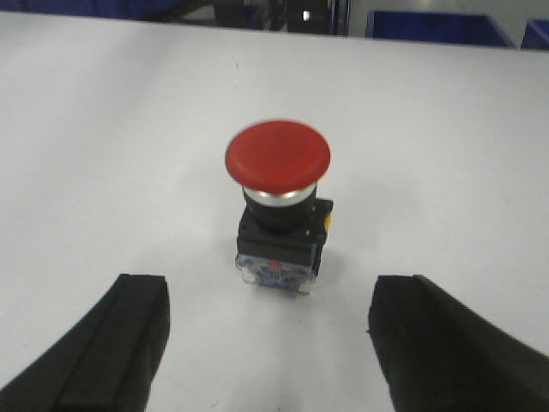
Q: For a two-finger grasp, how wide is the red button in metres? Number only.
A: 0.032
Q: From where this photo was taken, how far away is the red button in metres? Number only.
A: 0.127
